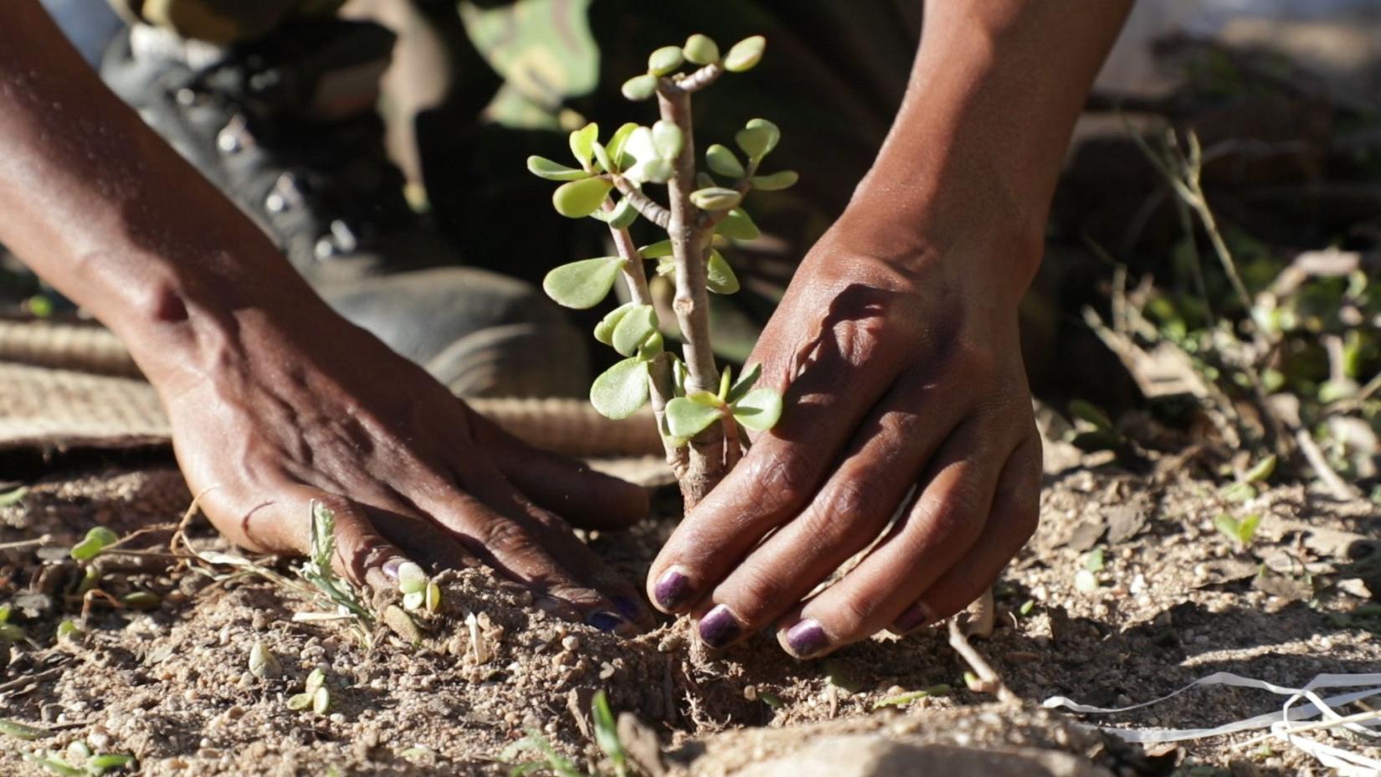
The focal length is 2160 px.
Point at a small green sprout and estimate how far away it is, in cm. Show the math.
Position in the image: (677, 254)
Edge pixels: (664, 47), (690, 499)
Span in pixels = √((690 - 664)² + (499 - 47)²) = 453 px
True span ≈ 15.0 cm
Distance = focal length · true span / span in pixels = 2160 · 15.0 / 453 = 71.5 cm
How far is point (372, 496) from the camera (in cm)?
85.6
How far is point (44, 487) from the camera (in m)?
0.963
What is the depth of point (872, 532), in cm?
74.8
